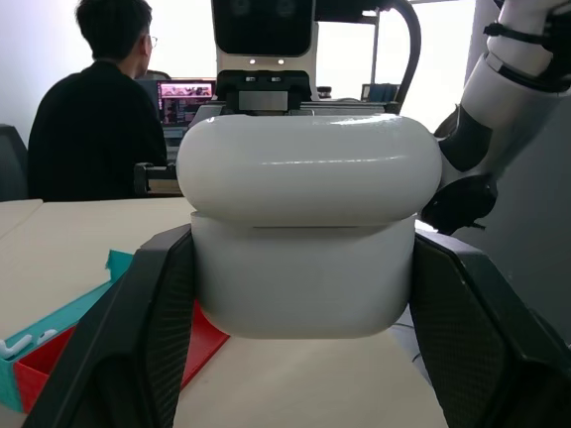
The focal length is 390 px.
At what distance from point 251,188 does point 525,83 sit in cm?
28.4

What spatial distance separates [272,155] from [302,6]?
11.0 centimetres

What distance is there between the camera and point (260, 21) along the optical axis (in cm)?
15.9

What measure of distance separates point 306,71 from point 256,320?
128 mm

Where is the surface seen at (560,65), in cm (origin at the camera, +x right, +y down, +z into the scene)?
(18.4, -9.9, 26.3)

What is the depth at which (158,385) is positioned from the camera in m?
0.065

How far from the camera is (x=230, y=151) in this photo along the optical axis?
2.89 inches

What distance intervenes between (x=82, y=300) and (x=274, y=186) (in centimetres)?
40.2

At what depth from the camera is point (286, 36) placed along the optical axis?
165 millimetres

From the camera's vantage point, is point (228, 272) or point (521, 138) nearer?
point (228, 272)

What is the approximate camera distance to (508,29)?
0.902ft

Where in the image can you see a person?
(102, 102)

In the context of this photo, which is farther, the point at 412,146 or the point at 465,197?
the point at 465,197

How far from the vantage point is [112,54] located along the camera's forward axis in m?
0.961

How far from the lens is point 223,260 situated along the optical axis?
8.4 cm

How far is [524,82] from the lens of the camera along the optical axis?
27.8cm

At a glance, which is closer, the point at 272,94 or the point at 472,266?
the point at 472,266

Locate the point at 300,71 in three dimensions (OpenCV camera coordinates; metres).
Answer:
(0.007, -0.065, 0.177)
